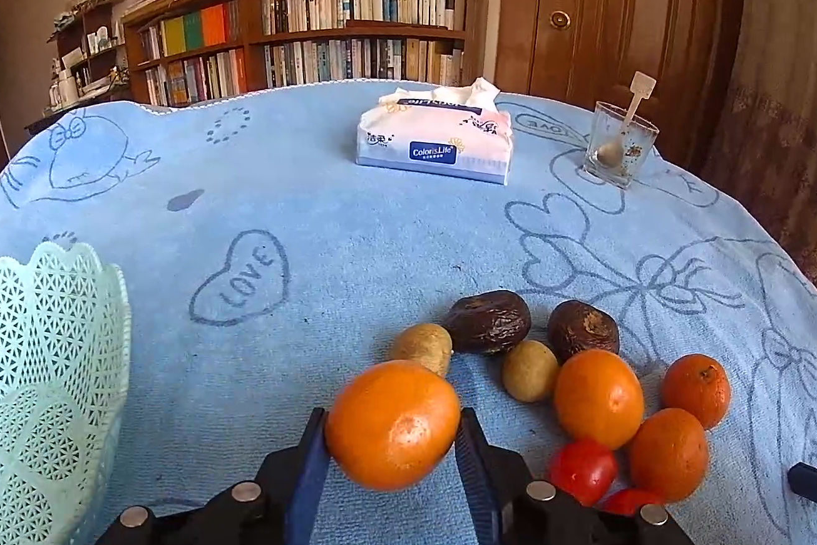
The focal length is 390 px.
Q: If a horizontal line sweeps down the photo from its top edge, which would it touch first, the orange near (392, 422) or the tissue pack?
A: the tissue pack
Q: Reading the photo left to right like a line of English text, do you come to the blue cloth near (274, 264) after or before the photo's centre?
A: before
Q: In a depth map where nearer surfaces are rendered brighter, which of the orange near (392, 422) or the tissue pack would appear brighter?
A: the orange
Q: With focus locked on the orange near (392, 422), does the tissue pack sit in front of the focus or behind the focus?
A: behind the focus
